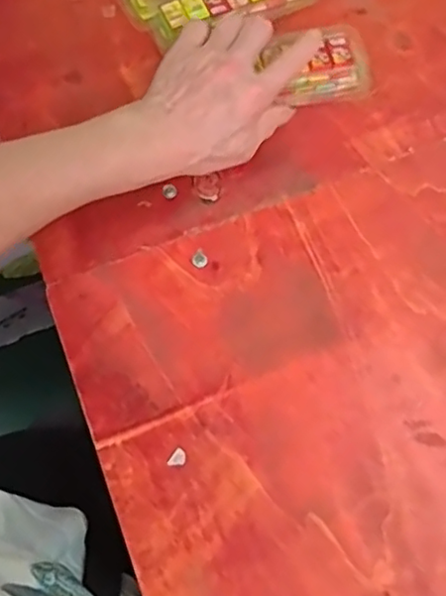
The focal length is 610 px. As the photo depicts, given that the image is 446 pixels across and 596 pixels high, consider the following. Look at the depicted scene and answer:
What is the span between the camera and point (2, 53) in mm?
467

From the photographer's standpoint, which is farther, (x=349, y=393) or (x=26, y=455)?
(x=26, y=455)

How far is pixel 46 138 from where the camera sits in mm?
373

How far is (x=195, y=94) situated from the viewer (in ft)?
1.30

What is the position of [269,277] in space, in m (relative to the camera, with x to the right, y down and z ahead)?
(0.032, -0.015, 0.430)

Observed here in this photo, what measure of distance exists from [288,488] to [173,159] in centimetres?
22.2

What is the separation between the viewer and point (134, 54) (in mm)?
477

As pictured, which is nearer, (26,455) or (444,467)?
(444,467)

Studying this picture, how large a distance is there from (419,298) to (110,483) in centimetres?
24.1

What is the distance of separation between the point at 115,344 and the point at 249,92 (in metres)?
0.19

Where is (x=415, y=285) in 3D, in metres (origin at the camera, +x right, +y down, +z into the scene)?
(0.135, -0.010, 0.438)

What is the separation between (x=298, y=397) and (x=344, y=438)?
3.7 cm

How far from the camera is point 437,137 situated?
0.47 meters

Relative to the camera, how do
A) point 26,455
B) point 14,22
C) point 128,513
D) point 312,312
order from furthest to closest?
1. point 26,455
2. point 14,22
3. point 312,312
4. point 128,513

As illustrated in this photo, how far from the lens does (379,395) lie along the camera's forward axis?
0.41m

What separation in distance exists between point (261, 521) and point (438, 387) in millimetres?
146

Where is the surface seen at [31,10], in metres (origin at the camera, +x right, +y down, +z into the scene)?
(-0.160, -0.239, 0.479)

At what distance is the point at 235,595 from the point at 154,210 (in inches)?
9.88

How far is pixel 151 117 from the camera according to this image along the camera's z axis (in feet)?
1.28

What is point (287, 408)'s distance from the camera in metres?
0.41

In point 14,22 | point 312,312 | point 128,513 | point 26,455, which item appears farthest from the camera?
point 26,455

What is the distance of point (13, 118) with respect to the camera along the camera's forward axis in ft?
1.48
